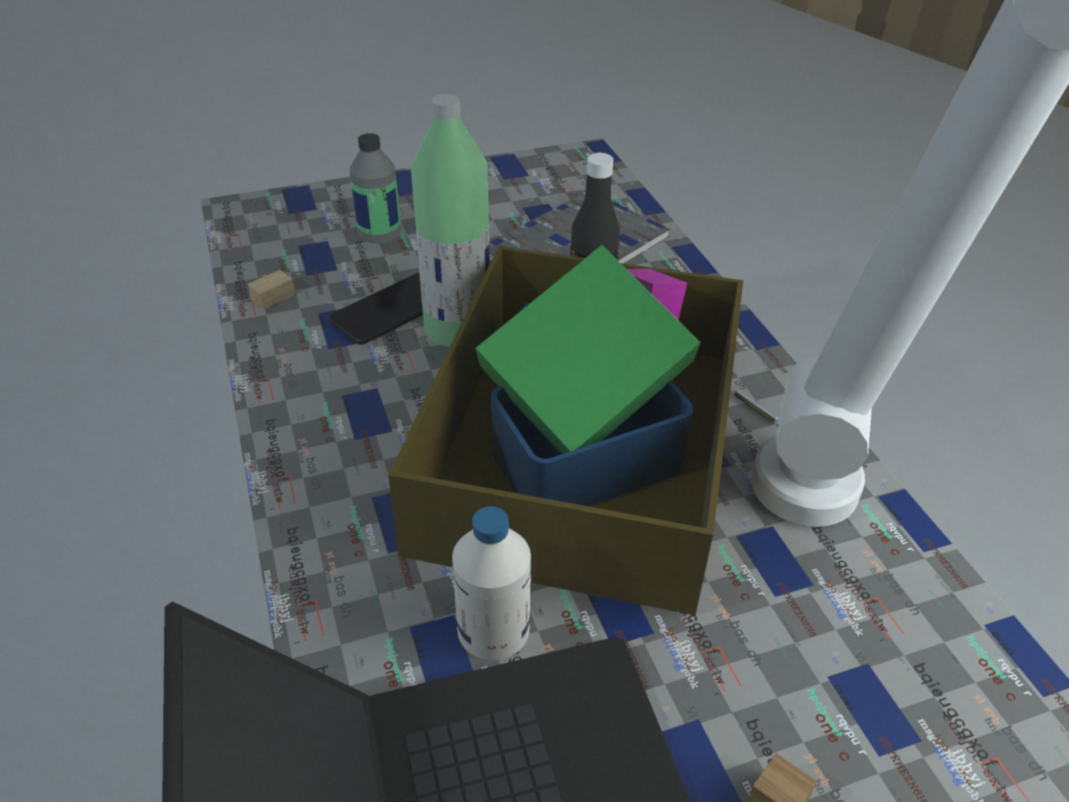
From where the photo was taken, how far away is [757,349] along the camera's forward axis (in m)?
1.202

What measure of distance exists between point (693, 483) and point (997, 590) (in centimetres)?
115.5

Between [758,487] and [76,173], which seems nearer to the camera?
[758,487]

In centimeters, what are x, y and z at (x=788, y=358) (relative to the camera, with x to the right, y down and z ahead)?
(32.4, -5.4, 118.9)

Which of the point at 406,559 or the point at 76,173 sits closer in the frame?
the point at 406,559

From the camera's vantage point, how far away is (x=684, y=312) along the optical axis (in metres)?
1.149

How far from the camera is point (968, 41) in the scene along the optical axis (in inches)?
145.55

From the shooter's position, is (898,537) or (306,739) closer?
(306,739)

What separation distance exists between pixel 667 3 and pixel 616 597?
3969 millimetres

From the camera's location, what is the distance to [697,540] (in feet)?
2.713

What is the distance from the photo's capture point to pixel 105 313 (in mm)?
2494

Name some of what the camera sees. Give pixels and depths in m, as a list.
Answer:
- block [272,289]: 1.245 m
- box [587,353]: 0.972 m

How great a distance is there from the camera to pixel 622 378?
3.157ft

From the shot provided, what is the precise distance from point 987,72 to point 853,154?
2719mm

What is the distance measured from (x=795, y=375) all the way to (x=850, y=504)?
0.146 m

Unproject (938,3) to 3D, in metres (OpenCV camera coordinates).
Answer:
(1.611, -1.586, 3.727)

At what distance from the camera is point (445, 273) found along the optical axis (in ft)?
3.681

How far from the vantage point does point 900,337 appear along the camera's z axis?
0.832 meters
